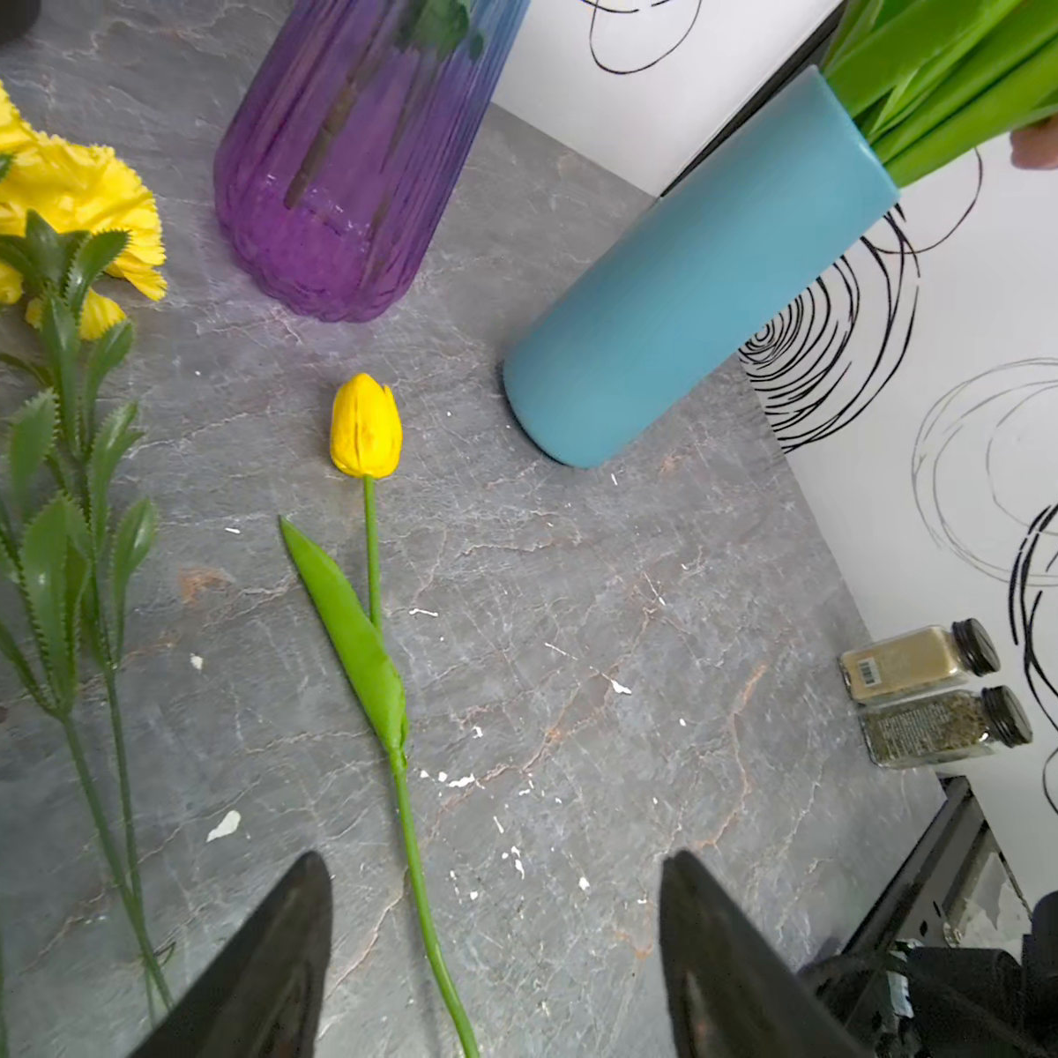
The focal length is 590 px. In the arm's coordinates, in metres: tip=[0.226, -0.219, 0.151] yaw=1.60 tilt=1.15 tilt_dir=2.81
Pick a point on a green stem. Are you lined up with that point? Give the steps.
Green stem: pixel (396, 758)
Going straight down, the gripper lands at: (222, 899)
Offset right in the picture ≈ 0.053 m
Offset up in the picture ≈ 0.046 m
Picture right, in the arm's axes = (cos(yaw), sin(yaw)) = (cos(1.60), sin(1.60)) = (-0.029, 1.000)
Picture up, in the arm's axes = (-sin(yaw), cos(yaw)) = (-1.000, -0.029)
Move = offset right × picture right + offset up × picture up = 0.053 × (-0.029, 1.000) + 0.046 × (-1.000, -0.029) = (-0.048, 0.052) m
New position = tip + move = (0.226, -0.219) + (-0.048, 0.052) = (0.178, -0.167) m
Length of the move = √((-0.048)² + 0.052²) = 0.071 m
Lined up (within 0.02 m)? 0.071 ≥ 0.02, so no
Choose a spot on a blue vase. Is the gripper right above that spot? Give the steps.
Blue vase: pixel (790, 192)
Going straight down, the gripper lands at: (222, 899)
Offset right in the picture ≈ 0.130 m
Offset up in the picture ≈ 0.255 m
Picture right, in the arm's axes = (cos(yaw), sin(yaw)) = (cos(1.60), sin(1.60)) = (-0.029, 1.000)
Picture up, in the arm's axes = (-sin(yaw), cos(yaw)) = (-1.000, -0.029)
Move = offset right × picture right + offset up × picture up = 0.130 × (-0.029, 1.000) + 0.255 × (-1.000, -0.029) = (-0.259, 0.123) m
New position = tip + move = (0.226, -0.219) + (-0.259, 0.123) = (-0.033, -0.096) m
Length of the move = √((-0.259)² + 0.123²) = 0.287 m
Lined up (within 0.02 m)? 0.287 ≥ 0.02, so no
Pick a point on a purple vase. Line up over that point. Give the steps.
Purple vase: pixel (349, 137)
Going straight down, the gripper lands at: (222, 899)
Offset right in the picture ≈ -0.035 m (as if seen from straight overhead; perspective puts the point's pixel right of the landing spot)
Offset up in the picture ≈ 0.258 m
Picture right, in the arm's axes = (cos(yaw), sin(yaw)) = (cos(1.60), sin(1.60)) = (-0.029, 1.000)
Picture up, in the arm's axes = (-sin(yaw), cos(yaw)) = (-1.000, -0.029)
Move = offset right × picture right + offset up × picture up = -0.035 × (-0.029, 1.000) + 0.258 × (-1.000, -0.029) = (-0.257, -0.042) m
New position = tip + move = (0.226, -0.219) + (-0.257, -0.042) = (-0.031, -0.261) m
Length of the move = √((-0.257)² + (-0.042)²) = 0.260 m
Lined up to begin with (within 0.02 m)? 0.260 ≥ 0.02, so no
